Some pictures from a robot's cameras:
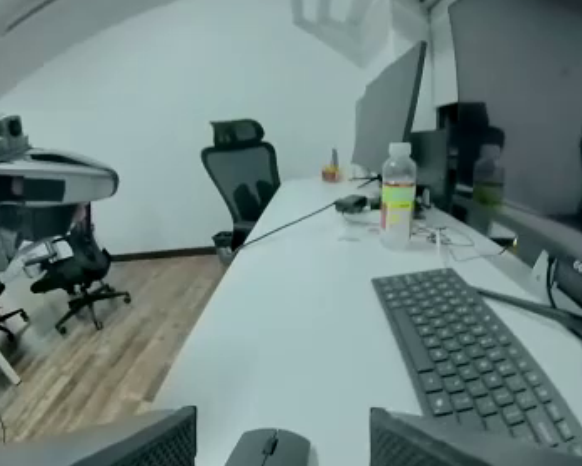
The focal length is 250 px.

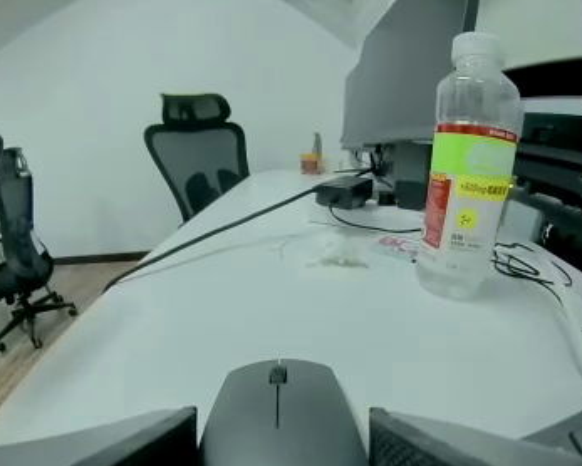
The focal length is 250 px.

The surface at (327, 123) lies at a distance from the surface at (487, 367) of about 187.2cm.
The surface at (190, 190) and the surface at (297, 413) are 108.5cm apart.
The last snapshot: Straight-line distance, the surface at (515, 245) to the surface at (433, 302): 23.4cm.
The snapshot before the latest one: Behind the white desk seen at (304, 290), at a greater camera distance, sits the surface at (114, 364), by 76.9cm.
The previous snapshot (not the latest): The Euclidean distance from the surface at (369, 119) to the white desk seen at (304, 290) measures 71.2cm.
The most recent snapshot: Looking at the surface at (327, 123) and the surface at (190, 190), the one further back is the surface at (327, 123).
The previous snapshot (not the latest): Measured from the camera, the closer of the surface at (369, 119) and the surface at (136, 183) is the surface at (369, 119).
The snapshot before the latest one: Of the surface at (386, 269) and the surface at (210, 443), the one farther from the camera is the surface at (386, 269).
